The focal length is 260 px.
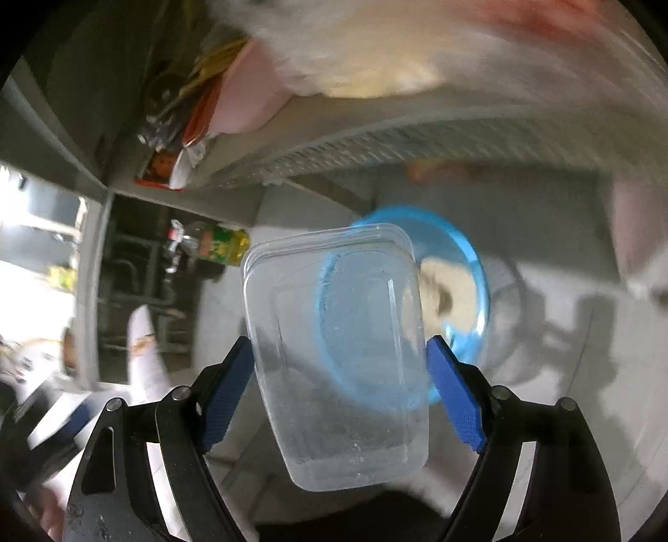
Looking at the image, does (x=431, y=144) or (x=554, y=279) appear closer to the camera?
(x=431, y=144)

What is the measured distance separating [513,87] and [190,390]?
19.2cm

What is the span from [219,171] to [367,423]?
0.491 meters

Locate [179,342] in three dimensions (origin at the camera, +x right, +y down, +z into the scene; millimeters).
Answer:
(-1021, 462, 1453)

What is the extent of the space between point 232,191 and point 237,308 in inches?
18.96

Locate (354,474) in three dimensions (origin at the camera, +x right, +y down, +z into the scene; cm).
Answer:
(1.0, 10.7, 10.6)

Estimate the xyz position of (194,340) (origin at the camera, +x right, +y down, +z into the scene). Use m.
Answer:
(-0.877, 0.430, 1.422)

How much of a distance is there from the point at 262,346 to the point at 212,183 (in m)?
0.513

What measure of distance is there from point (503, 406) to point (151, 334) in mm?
658

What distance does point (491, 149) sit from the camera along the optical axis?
0.507 ft

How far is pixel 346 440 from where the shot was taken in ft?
0.357

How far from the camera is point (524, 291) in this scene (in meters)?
0.360

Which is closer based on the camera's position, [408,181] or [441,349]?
[441,349]

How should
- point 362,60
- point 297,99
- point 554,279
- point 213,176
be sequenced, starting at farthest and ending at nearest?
point 213,176
point 554,279
point 297,99
point 362,60

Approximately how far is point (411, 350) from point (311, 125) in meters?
0.230

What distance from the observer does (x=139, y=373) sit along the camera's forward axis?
1.198 ft

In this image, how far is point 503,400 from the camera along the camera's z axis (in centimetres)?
6.5

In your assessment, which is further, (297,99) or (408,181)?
(408,181)

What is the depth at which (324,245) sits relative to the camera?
0.119 meters

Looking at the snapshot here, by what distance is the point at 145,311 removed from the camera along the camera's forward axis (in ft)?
1.998

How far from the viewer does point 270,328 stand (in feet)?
0.378

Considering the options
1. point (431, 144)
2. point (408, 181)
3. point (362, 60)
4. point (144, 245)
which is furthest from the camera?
point (144, 245)

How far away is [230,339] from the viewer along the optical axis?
1.049 m
